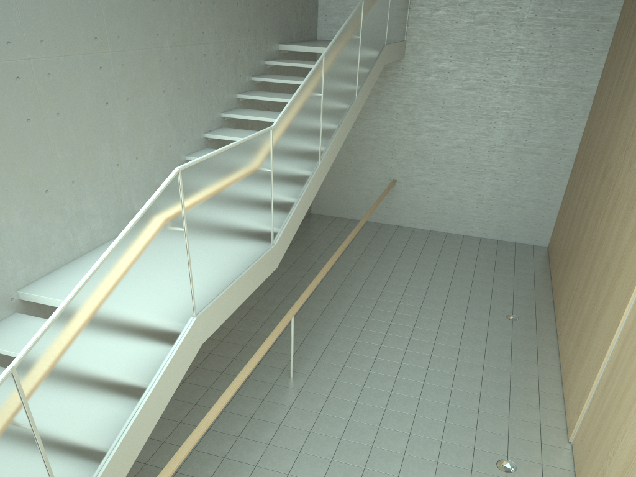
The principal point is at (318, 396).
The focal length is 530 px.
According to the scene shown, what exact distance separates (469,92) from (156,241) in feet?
26.3

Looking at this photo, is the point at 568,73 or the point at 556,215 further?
the point at 556,215

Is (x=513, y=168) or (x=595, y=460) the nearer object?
(x=595, y=460)

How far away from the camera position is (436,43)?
8.71m

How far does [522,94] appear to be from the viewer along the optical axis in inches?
344

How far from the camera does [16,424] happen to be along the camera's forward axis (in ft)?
7.83

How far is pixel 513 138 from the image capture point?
913 cm

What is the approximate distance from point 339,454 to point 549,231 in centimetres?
719

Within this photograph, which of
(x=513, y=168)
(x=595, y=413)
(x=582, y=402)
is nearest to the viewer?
(x=595, y=413)

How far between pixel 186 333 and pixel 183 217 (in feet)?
2.55

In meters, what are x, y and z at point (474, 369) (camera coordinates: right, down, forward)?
(1.91, -0.33, 6.43)

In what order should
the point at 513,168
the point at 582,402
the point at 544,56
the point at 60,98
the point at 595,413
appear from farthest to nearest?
1. the point at 513,168
2. the point at 544,56
3. the point at 582,402
4. the point at 595,413
5. the point at 60,98

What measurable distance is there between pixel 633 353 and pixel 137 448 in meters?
3.79

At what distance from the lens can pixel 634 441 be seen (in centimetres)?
367

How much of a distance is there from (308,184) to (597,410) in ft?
11.9

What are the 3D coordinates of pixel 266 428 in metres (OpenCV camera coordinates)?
(-0.53, 0.32, 5.37)

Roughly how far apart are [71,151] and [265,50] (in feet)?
14.2

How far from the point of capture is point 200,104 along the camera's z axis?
609 centimetres

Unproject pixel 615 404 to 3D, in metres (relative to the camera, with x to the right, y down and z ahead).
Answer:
(2.44, 0.06, 4.33)

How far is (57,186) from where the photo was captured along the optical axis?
4318 mm

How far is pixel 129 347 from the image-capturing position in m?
3.10

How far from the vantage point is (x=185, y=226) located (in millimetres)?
3401

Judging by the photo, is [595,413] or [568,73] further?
[568,73]
